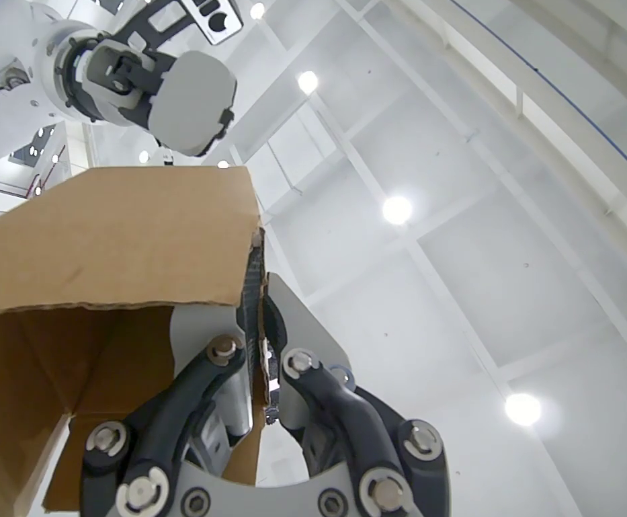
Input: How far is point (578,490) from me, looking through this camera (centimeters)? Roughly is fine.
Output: 425 centimeters
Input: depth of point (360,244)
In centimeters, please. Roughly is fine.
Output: 544 centimeters
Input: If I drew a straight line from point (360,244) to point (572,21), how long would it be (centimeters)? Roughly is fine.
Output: 359 centimeters
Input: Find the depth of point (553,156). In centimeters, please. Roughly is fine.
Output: 432 centimeters
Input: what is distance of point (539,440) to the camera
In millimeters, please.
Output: 4415 millimeters
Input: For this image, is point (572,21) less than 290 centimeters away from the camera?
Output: nope
